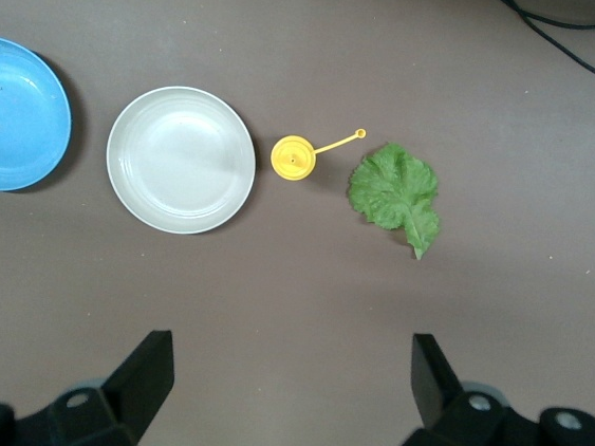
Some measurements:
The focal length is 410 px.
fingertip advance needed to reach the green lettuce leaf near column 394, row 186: 0.418 m
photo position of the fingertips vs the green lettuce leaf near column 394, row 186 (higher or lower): lower
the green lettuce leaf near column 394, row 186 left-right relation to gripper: right
